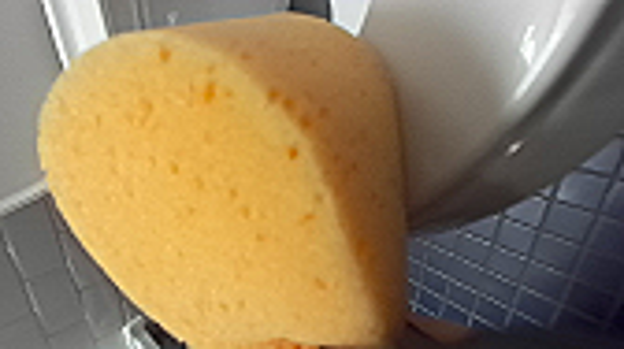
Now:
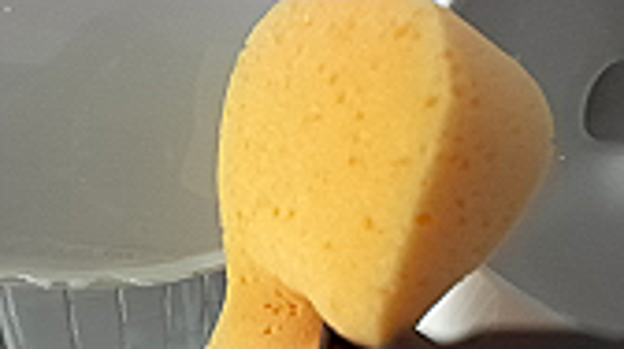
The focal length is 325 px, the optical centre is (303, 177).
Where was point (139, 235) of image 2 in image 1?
out of view
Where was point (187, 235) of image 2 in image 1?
out of view
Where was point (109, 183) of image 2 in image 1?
out of view
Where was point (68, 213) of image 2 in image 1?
out of view
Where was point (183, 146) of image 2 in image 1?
out of view
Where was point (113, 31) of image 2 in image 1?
out of view
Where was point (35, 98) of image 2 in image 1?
out of view
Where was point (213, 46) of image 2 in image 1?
out of view
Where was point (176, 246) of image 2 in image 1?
out of view
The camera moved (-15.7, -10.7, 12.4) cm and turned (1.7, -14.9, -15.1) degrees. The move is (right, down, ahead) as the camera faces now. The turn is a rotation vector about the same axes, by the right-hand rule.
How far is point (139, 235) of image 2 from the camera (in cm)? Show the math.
Same point in image 1: out of view, so can't triangulate
Depth by eye ≈ 28.7 cm
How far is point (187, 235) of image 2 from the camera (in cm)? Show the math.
Same point in image 1: out of view, so can't triangulate
Depth by eye ≈ 30.0 cm
